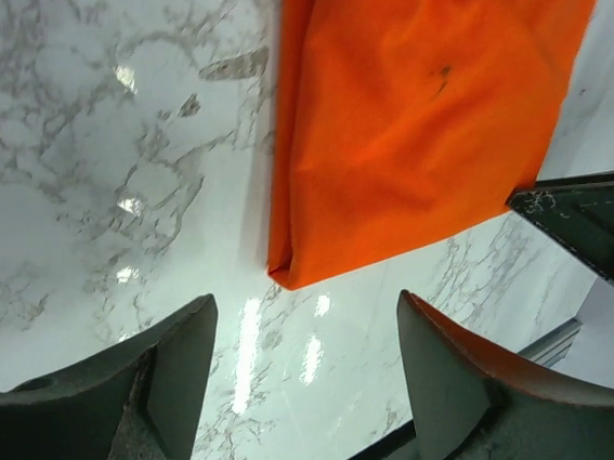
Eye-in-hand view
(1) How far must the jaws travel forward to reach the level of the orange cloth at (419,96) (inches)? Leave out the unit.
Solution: 2.9
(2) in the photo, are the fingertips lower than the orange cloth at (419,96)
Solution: yes
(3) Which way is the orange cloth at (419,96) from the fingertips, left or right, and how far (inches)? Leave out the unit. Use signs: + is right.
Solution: +1.8
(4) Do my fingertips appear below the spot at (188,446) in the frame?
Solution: no
